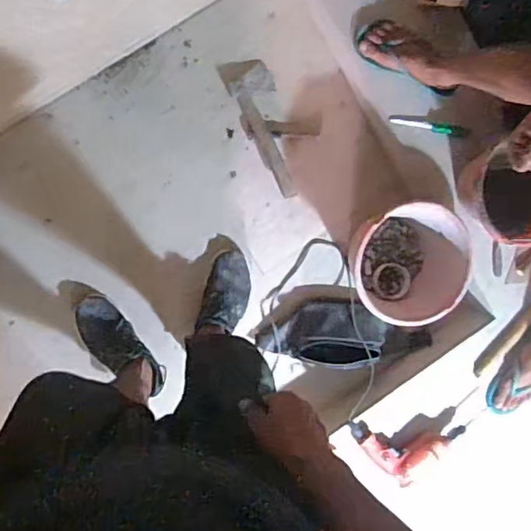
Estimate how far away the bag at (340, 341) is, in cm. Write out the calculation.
Endpoints: (256, 335), (430, 344)
True size ≈ 43.4 cm
Size in the image = sqrt((430 - 256)^2 + (344 - 335)^2) = 174 px
Focal length ≈ 560 px
Depth = focal length * true size / size in the image = 560 * 43.4 / 174 = 139.7 cm
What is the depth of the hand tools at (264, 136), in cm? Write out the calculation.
Endpoints: (218, 64), (295, 195)
True size ≈ 36.1 cm
Size in the image = sqrt((295 - 218)^2 + (195 - 64)^2) = 152 px
Depth = focal length * true size / size in the image = 560 * 36.1 / 152 = 133.0 cm
